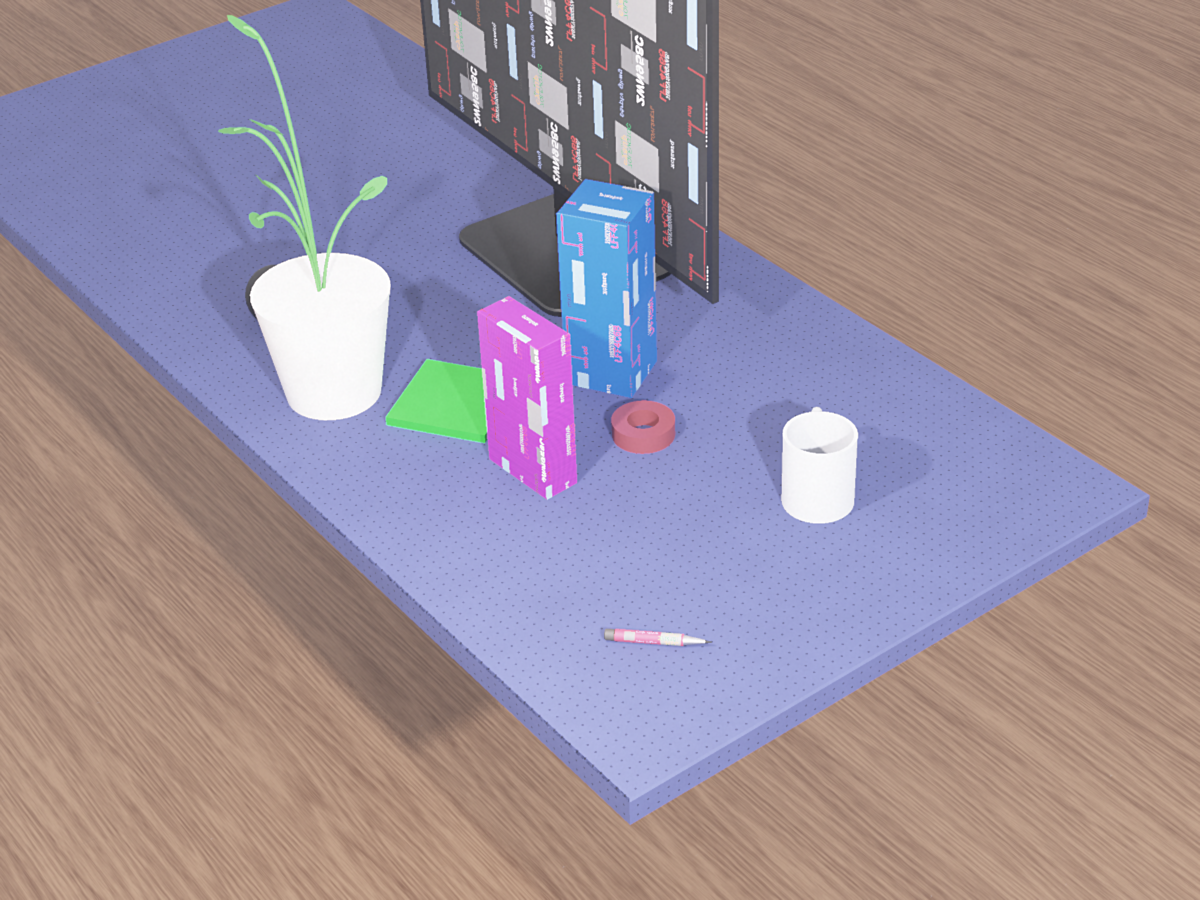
> How far away from the viewer does the box at (608, 285) sit (feet)? Format: JSON
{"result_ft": 6.9}
> Which is the more distant of the spot at (550, 260) and the pen at (651, 637)? Format: JSON
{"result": "spot at (550, 260)"}
> Which one is less deep in the scene, the spot at (686, 248) or the spot at (699, 639)? Format: JSON
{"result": "spot at (699, 639)"}
> Depth reading at the monitor at (588, 120) (feet)? Format: JSON
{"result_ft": 7.3}
> Calculate the distance from the box at (608, 285) to the spot at (686, 248). Answer in feet. Format: JSON
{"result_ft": 0.4}
> Give me the depth of the spot at (885, 403). Answer in feet. Format: JSON
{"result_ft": 7.0}
> Now determine: the spot at (413, 59) or the spot at (636, 403), which is farther from the camera? Format: JSON
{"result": "spot at (413, 59)"}
> What's the as-the-crow-flies distance from the monitor at (588, 120) to the pen at (651, 637) (feet)? Format: JSON
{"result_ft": 2.1}
